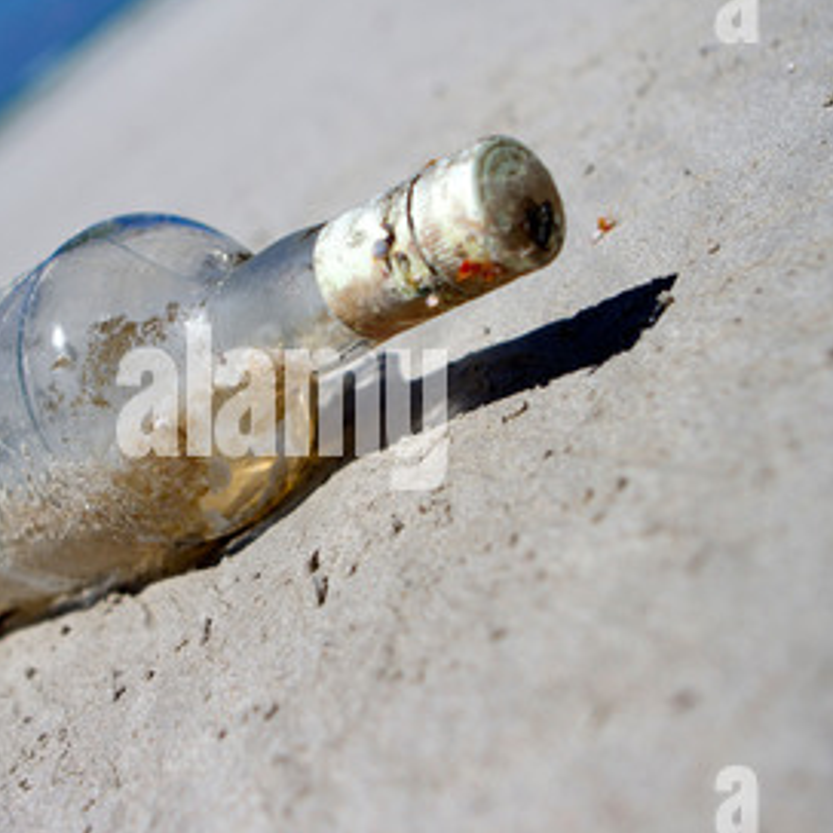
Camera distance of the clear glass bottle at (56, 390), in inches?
~11.2 inches
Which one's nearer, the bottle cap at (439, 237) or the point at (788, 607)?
the point at (788, 607)
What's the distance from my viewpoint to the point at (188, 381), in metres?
~0.274 metres
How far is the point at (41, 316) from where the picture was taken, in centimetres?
~29.1 centimetres
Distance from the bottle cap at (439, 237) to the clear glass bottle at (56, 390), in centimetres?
~10.8 centimetres
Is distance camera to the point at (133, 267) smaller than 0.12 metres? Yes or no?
no
